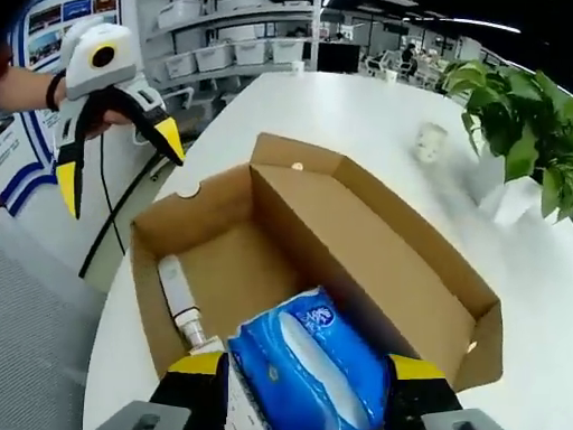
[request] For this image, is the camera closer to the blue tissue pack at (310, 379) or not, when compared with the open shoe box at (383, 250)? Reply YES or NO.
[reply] YES
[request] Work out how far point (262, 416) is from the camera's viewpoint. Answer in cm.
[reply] 12.3
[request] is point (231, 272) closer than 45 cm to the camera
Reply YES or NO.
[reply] YES
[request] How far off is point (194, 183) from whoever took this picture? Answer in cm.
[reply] 40.3
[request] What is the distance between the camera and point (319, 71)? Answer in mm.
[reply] 2005
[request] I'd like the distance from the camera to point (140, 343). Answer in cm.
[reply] 20.1
